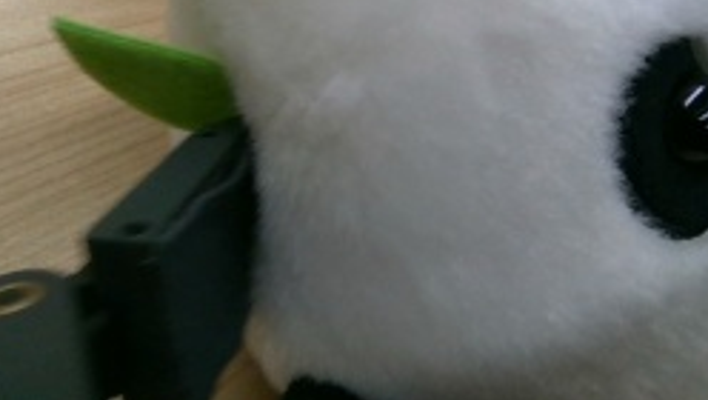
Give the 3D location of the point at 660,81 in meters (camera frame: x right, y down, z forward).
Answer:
(0.038, -0.014, 0.071)

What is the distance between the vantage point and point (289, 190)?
8.1 cm

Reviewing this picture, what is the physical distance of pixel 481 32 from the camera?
0.072 meters

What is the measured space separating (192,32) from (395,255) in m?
0.043

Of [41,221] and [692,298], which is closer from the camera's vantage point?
[692,298]

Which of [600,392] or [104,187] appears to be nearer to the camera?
[600,392]

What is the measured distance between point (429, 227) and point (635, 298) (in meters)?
0.027

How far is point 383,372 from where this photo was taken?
8.0 centimetres

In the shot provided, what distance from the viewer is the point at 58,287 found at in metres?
0.068

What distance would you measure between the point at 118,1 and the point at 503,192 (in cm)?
12.4

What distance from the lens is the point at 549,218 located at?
7.6cm

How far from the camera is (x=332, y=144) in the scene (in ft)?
0.271

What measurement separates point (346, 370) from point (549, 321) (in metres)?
0.027

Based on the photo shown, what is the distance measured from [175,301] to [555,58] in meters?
0.050

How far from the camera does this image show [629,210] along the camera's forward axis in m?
0.074

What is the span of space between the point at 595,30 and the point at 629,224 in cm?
2.5

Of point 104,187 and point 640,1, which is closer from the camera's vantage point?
point 640,1

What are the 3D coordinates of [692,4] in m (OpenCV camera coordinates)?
(0.042, -0.024, 0.070)

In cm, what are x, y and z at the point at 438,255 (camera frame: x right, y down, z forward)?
(1.1, 0.7, 7.9)

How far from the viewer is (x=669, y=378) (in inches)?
3.02

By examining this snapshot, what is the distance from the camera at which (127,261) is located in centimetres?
6.6
